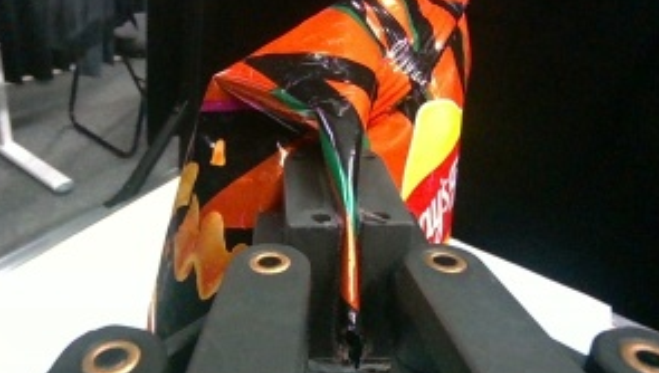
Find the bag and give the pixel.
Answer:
(369, 70)

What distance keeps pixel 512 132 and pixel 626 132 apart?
0.786 ft

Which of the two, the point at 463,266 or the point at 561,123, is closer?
the point at 463,266

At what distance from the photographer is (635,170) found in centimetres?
119.8

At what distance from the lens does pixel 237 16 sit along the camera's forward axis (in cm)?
142.8

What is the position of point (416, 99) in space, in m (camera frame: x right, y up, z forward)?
(0.024, 0.025, 0.138)

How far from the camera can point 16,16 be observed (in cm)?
191.9

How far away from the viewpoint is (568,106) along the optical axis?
1.20m

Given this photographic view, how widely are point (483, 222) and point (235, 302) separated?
1406 millimetres

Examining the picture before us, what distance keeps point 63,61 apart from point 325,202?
8.546 feet

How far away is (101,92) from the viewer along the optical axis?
221.6cm

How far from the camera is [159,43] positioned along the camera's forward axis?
4.970ft

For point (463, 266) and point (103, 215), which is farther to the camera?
point (103, 215)

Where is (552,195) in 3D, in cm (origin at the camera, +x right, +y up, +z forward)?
(56.3, -2.1, 129.0)

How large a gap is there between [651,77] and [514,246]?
527mm

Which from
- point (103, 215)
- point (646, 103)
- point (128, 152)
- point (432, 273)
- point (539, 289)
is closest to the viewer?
point (432, 273)

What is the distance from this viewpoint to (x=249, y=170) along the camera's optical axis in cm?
11.5

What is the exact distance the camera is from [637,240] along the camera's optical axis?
4.104 ft
